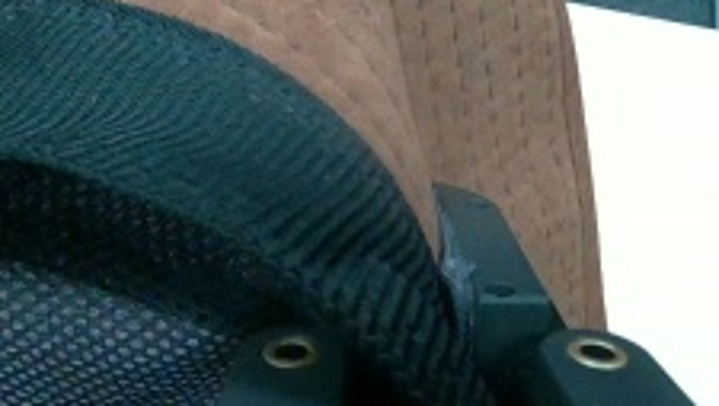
<question>Give me the direct distance from pixel (273, 382) to pixel (637, 123). Measure in cm.</question>
<answer>33.7 cm or so.</answer>
<question>Give me the direct distance from pixel (707, 401) to pixel (672, 254). Measure in cm.</question>
<answer>7.0 cm or so.</answer>
<question>Give me the direct distance from pixel (327, 356) to pixel (586, 14). Measure in cm.</question>
<answer>39.8 cm or so.</answer>
<question>Camera-wise, pixel (327, 356) or pixel (586, 14), which is closer?</question>
<answer>Going with pixel (327, 356).</answer>
